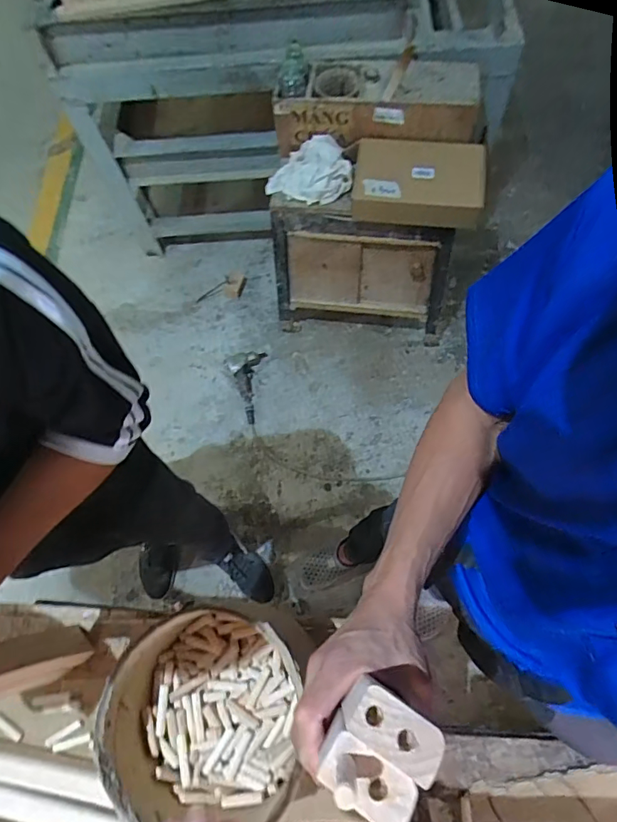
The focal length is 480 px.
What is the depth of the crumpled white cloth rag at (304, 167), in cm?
122.0
